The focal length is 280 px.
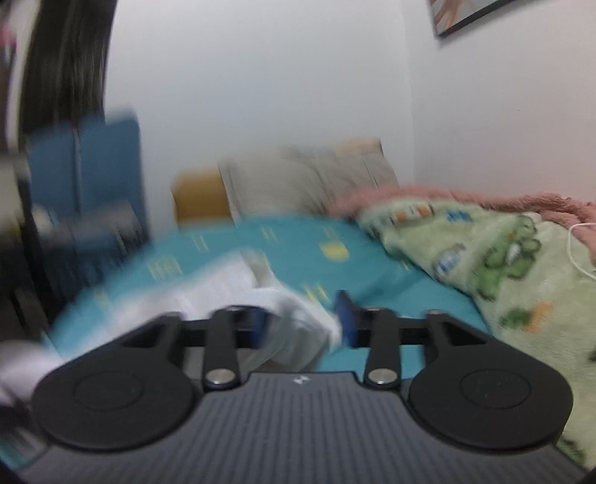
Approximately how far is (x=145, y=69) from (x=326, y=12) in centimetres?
92.1

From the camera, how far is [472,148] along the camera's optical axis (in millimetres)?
838

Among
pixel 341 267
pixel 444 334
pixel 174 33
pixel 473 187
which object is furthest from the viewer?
pixel 174 33

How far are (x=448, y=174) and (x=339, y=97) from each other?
0.591m

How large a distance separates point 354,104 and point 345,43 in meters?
0.317

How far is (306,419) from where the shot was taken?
0.143ft

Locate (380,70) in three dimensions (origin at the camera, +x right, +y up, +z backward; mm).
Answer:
(374, 772, -1139)

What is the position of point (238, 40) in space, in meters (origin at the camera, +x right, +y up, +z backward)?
(-0.300, 0.881, -1.037)

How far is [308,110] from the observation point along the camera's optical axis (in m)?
1.157

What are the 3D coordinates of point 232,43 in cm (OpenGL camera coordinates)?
(-32.6, 86.6, -103.8)

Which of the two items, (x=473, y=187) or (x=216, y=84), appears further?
(x=216, y=84)

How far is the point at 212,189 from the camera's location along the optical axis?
1.056 meters

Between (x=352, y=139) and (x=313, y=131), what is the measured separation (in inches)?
7.28

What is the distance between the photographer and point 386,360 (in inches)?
2.50

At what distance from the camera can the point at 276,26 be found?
3.401ft

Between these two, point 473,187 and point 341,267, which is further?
point 473,187

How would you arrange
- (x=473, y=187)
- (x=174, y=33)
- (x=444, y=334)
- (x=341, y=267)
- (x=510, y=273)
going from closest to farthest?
(x=444, y=334) → (x=510, y=273) → (x=341, y=267) → (x=473, y=187) → (x=174, y=33)

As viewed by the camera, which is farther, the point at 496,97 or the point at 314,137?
the point at 314,137

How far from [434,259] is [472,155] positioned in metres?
0.587

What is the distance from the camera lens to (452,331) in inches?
3.04

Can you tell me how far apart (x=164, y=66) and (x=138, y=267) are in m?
1.004

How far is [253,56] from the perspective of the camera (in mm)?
1067

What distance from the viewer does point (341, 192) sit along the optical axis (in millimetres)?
1025
